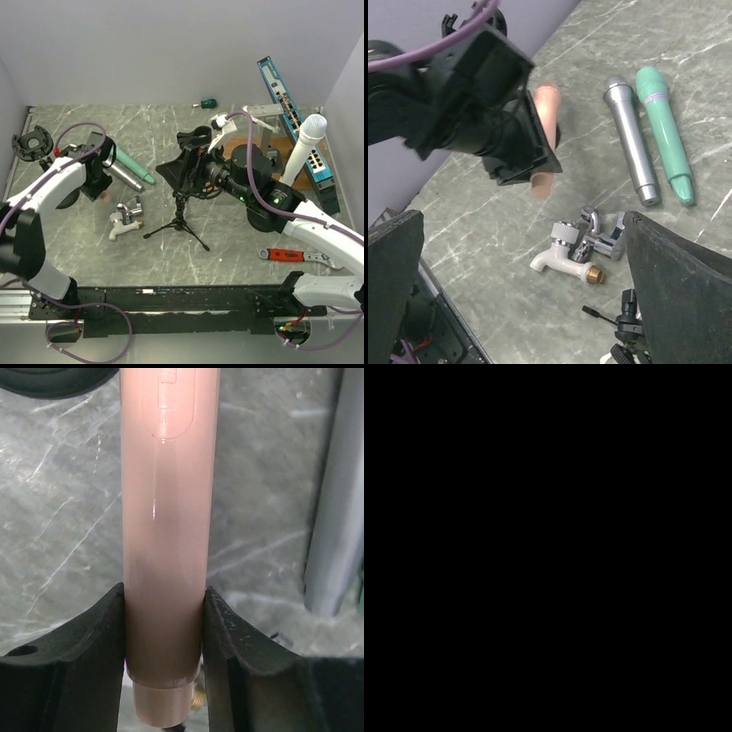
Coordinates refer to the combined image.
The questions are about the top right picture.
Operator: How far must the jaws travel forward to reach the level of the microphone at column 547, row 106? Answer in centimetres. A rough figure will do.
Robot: 33 centimetres.
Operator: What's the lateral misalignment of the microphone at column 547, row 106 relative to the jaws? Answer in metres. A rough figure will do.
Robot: 0.02 metres right.
